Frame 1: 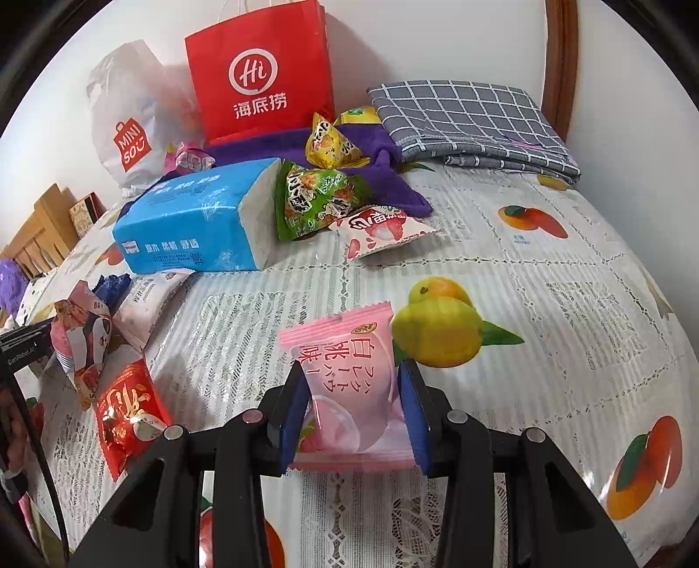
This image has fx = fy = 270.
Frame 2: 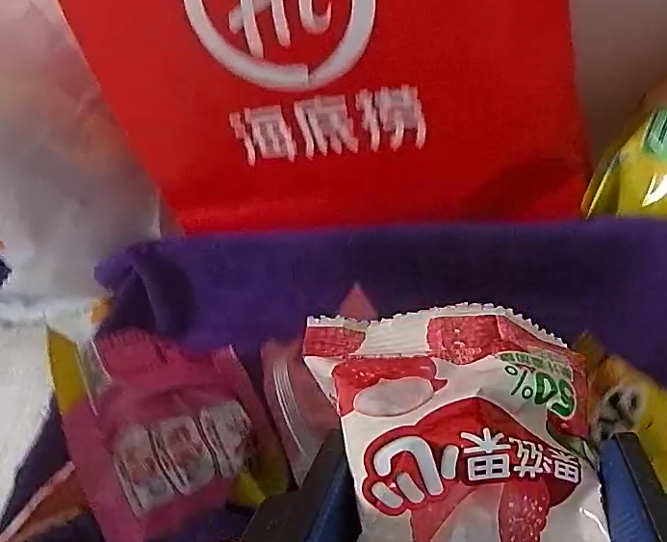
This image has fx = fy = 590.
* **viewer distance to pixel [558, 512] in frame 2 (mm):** 96
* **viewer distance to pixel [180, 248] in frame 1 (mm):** 175
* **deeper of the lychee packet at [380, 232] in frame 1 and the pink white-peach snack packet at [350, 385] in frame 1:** lychee packet
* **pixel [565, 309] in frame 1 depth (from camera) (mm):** 141
